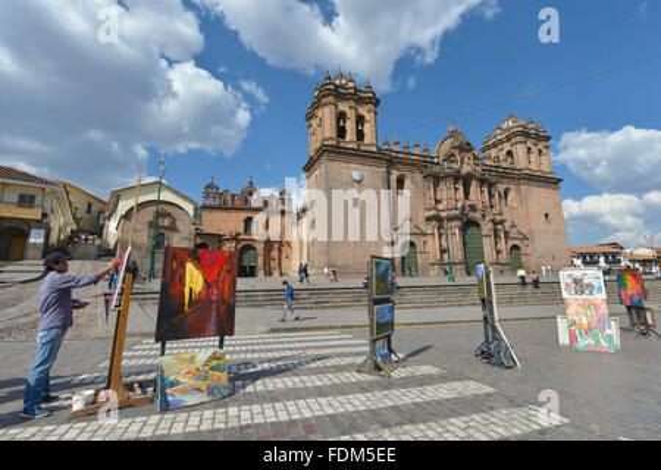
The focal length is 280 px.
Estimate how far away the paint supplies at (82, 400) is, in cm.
351.5
